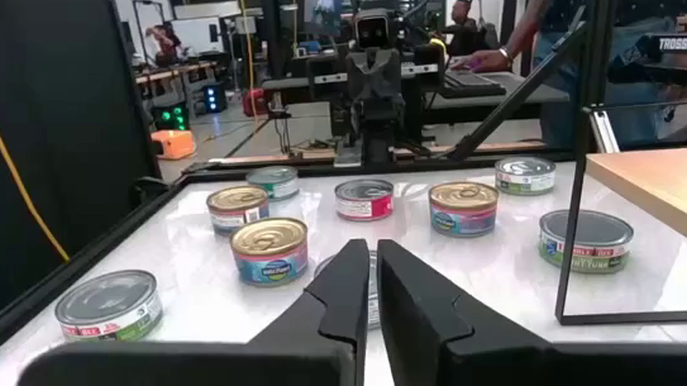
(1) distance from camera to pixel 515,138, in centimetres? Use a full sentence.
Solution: The camera is separated from pixel 515,138 by 89.3 centimetres.
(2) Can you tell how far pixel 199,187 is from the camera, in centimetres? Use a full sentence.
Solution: The camera is separated from pixel 199,187 by 74.2 centimetres.
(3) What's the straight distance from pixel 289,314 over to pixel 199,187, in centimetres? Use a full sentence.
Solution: From pixel 289,314 to pixel 199,187 it is 72.2 centimetres.
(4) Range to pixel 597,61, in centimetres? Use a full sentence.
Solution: Relative to the camera, pixel 597,61 sits at a depth of 68.4 centimetres.
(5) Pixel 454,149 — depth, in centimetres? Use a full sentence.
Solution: The range from the camera to pixel 454,149 is 77.0 centimetres.
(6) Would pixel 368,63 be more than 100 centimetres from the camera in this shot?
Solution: No.
